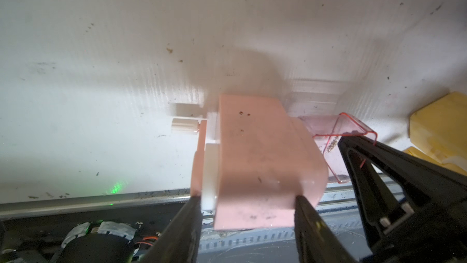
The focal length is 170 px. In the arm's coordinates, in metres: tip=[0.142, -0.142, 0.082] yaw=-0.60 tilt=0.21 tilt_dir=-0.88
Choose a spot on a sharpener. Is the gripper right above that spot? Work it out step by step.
Sharpener: at (258, 157)
Going straight down, the gripper lands at: (247, 205)
Offset right in the image ≈ 0.007 m
Offset up in the image ≈ 0.025 m
Image right, in the arm's axes = (cos(yaw), sin(yaw)) = (cos(-0.60), sin(-0.60)) = (0.825, -0.565)
Image up, in the arm's axes = (-sin(yaw), cos(yaw)) = (0.565, 0.825)
Move = offset right × image right + offset up × image up = 0.007 × (0.825, -0.565) + 0.025 × (0.565, 0.825) = (0.020, 0.017) m
New position = tip + move = (0.142, -0.142) + (0.020, 0.017) = (0.162, -0.125) m
Length of the move = √(0.020² + 0.017²) = 0.026 m
Lined up (within 0.02 m)? 0.026 ≥ 0.02, so no
